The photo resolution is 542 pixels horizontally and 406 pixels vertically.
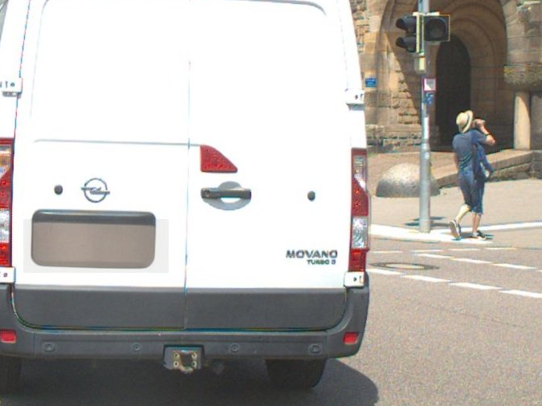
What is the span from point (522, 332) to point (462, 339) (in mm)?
674

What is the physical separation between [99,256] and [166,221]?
36 cm

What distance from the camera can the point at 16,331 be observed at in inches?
239

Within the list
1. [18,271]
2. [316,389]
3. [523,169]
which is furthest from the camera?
[523,169]

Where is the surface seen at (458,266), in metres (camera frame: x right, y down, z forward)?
(2.11, 0.68, 15.19)

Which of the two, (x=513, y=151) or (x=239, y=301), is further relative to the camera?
(x=513, y=151)

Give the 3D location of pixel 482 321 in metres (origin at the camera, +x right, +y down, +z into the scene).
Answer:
(1.69, 0.90, 10.81)

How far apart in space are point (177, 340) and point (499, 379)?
2.71 metres

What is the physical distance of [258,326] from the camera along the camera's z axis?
640 cm

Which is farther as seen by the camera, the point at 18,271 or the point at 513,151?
the point at 513,151

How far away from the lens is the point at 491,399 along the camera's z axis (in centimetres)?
761

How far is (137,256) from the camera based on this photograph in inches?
246

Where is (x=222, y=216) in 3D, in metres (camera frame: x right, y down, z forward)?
(-0.23, 0.06, 6.32)

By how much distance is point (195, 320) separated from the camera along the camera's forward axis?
6248 mm

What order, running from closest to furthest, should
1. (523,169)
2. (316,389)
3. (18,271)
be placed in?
(18,271)
(316,389)
(523,169)

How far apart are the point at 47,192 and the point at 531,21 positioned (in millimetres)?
25592

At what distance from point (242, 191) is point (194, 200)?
0.77ft

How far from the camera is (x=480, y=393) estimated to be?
25.5ft

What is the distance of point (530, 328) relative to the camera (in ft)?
33.8

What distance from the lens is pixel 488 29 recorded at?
1471 inches

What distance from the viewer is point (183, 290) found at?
6277 millimetres

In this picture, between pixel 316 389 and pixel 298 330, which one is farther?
pixel 316 389

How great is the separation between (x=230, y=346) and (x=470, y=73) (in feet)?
106
